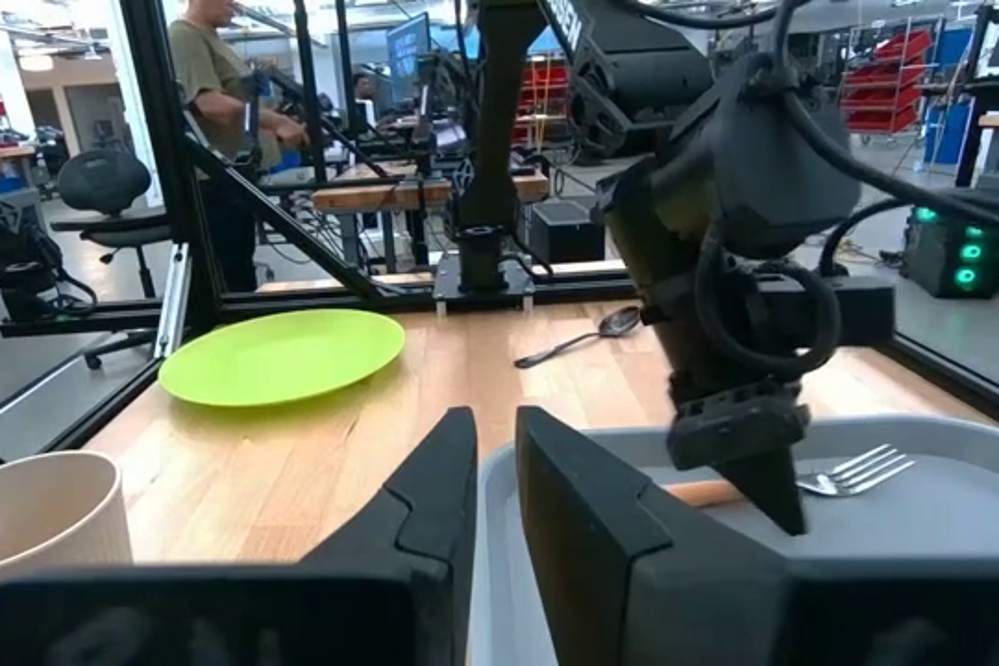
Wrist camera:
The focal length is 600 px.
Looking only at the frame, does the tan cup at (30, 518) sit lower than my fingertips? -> Yes
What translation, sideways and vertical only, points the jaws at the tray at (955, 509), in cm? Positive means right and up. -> 28.6, -16.3
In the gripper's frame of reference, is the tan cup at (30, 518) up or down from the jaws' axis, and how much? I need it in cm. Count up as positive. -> -11.8
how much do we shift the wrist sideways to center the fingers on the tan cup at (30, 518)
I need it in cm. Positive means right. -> -19.7
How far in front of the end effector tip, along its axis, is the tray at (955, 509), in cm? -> 19.1
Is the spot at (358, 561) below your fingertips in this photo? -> Yes
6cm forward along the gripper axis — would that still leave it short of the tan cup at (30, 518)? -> Yes
